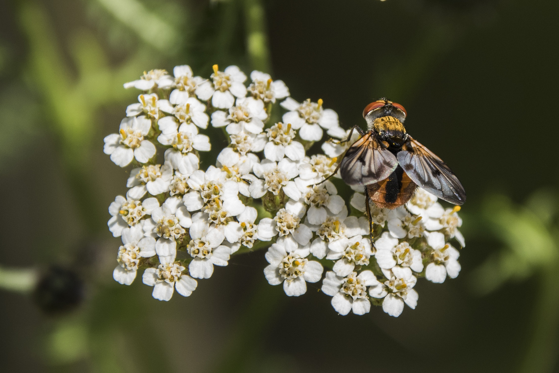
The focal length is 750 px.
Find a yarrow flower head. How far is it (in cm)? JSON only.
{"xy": [263, 196], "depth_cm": 6.2}
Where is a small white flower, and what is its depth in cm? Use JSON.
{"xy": [205, 248], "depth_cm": 6.0}
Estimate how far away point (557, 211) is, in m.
0.09
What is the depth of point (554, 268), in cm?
8.2
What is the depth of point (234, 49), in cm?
7.2
